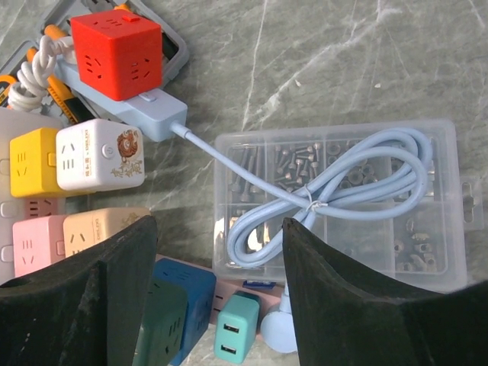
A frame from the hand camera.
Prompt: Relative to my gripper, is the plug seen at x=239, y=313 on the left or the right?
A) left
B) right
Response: B

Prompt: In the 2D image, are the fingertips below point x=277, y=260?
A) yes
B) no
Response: B

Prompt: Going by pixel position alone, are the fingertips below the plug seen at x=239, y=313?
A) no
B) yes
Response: A

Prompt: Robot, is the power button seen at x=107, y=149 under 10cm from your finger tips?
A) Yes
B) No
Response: B

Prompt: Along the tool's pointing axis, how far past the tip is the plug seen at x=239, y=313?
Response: 0.6cm

